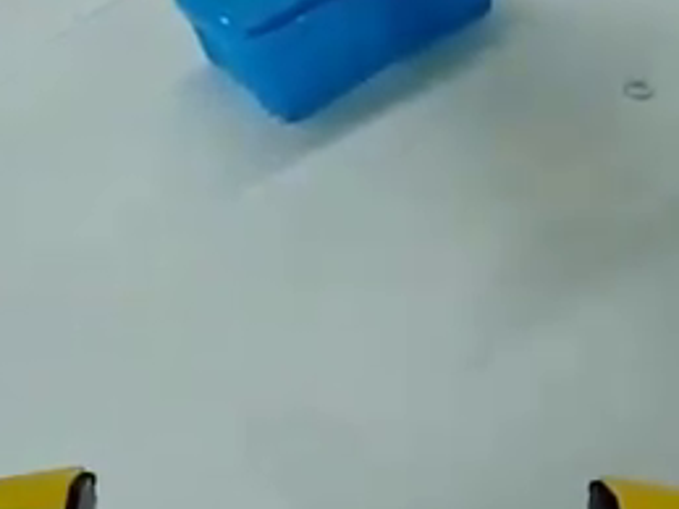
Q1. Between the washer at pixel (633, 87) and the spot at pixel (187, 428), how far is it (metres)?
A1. 0.256 meters

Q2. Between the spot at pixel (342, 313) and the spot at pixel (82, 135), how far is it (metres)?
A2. 0.229 meters

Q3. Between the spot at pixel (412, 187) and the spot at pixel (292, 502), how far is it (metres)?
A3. 0.137 meters

